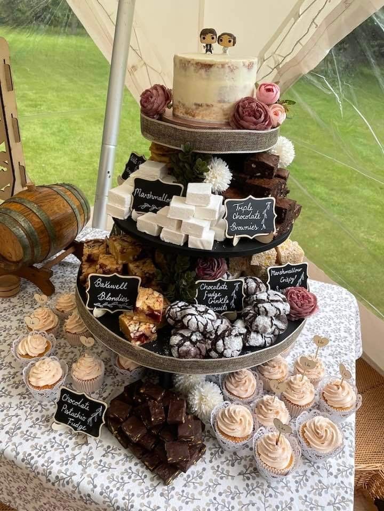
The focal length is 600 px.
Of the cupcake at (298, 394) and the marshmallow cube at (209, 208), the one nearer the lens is the marshmallow cube.
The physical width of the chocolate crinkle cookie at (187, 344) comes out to 54 millimeters.
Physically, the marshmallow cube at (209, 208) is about 45 millimeters in length.
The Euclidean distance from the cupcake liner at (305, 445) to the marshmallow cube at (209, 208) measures 381 millimeters.
